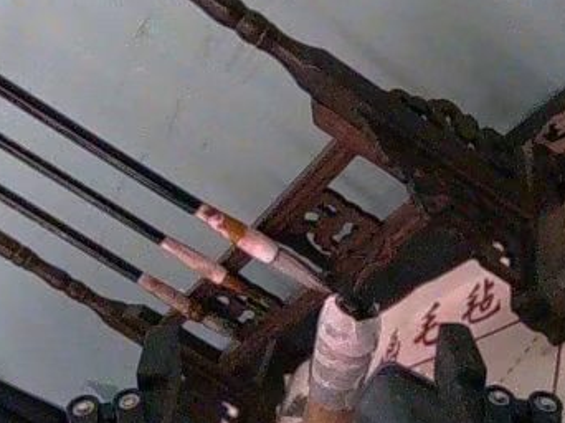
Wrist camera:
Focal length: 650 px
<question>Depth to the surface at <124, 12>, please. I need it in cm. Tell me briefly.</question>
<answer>Approximately 40.8 centimetres.</answer>
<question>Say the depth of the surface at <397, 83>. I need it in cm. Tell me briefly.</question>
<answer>About 38.8 centimetres.</answer>
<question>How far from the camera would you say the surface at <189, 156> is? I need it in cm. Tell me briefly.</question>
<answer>It's 49.3 centimetres away.</answer>
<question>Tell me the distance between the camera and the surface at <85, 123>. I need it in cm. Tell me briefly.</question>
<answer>About 49.7 centimetres from the camera.</answer>
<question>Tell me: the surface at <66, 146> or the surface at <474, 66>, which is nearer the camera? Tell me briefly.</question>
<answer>The surface at <474, 66> is the nearer one.</answer>
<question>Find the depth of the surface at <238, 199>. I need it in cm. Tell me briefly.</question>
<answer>About 51.4 centimetres from the camera.</answer>
